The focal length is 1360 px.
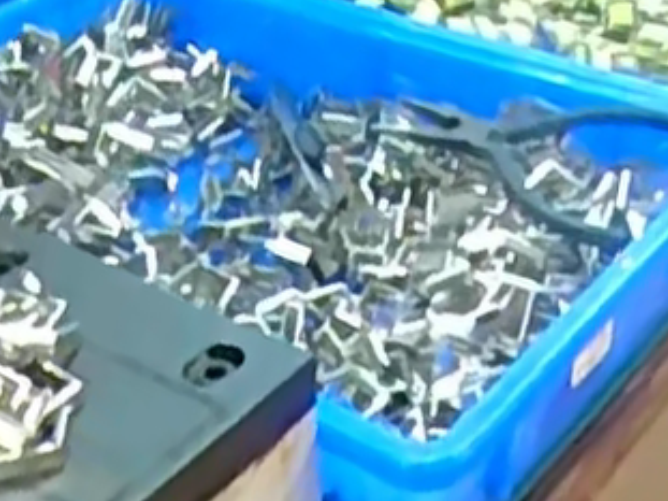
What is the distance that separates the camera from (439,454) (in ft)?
1.290

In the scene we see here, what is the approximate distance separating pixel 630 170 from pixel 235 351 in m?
0.224

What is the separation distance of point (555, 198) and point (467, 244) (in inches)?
1.55

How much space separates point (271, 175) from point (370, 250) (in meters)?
0.105

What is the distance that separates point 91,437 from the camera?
359mm

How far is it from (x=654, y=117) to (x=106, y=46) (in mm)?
274

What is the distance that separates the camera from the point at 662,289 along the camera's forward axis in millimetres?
546

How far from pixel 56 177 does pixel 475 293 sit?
18.6 centimetres

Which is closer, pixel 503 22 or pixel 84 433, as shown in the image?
pixel 84 433

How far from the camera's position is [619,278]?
1.510ft

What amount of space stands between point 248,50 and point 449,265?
209mm

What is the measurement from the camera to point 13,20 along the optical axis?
25.47 inches

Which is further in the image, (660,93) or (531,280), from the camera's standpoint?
(660,93)

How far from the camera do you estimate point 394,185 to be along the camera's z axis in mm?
581

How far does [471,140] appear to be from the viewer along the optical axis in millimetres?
553

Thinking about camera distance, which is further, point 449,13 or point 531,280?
point 449,13

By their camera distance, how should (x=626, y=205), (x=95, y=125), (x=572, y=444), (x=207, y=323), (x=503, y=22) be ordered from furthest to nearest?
(x=503, y=22) → (x=95, y=125) → (x=626, y=205) → (x=572, y=444) → (x=207, y=323)

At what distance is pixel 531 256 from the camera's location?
504mm

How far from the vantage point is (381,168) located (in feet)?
1.928

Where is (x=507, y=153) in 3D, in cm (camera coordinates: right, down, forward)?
(7.2, -4.0, 56.1)

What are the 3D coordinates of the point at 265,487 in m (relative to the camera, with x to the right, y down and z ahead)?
(-0.020, 0.067, 0.392)

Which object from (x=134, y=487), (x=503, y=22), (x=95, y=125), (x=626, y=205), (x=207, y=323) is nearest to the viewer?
(x=134, y=487)

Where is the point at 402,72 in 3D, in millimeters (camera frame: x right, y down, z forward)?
(32, -83, 629)
